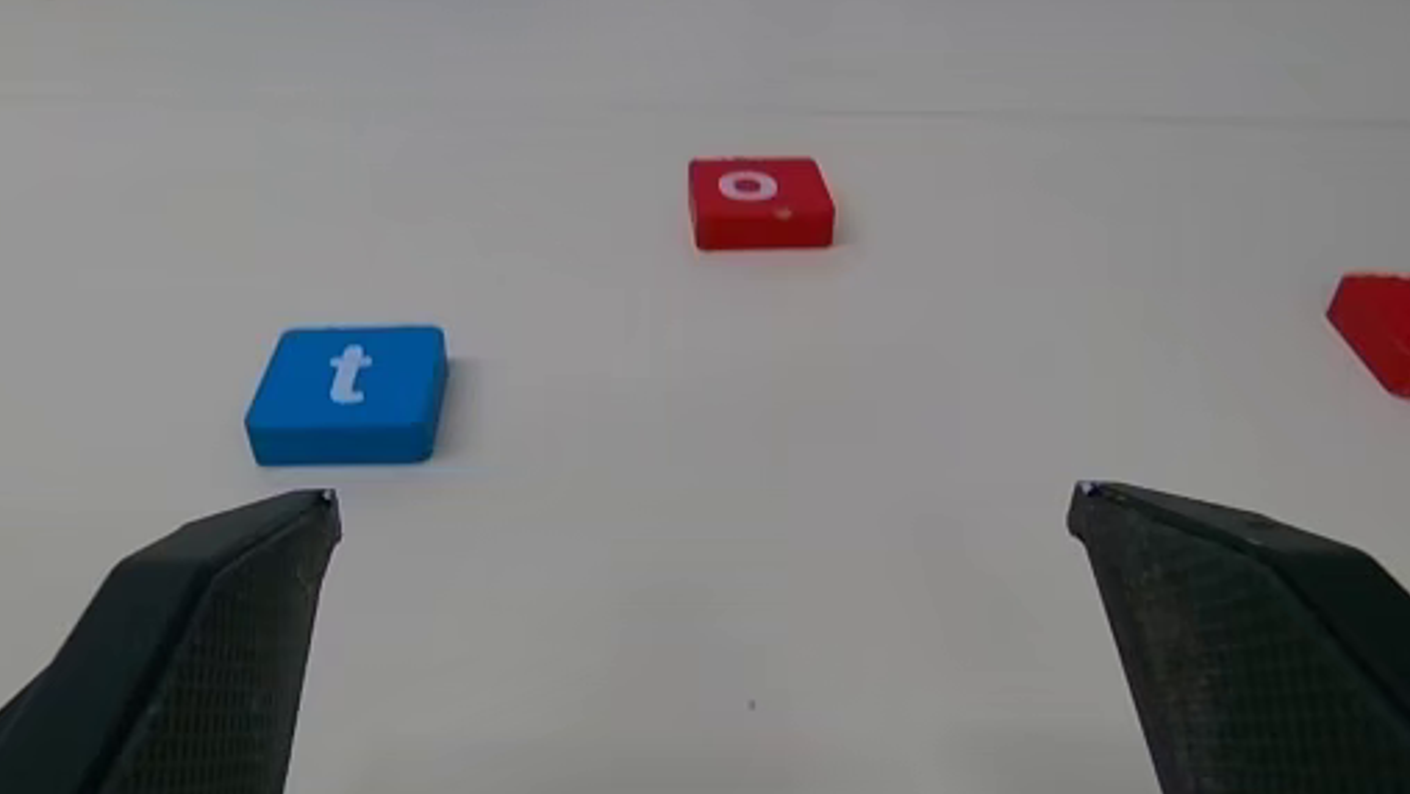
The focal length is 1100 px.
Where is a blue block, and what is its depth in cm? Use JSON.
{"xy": [348, 395], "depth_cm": 18.4}
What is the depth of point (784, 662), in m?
0.14
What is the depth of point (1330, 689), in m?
0.07
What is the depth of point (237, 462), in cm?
18.3
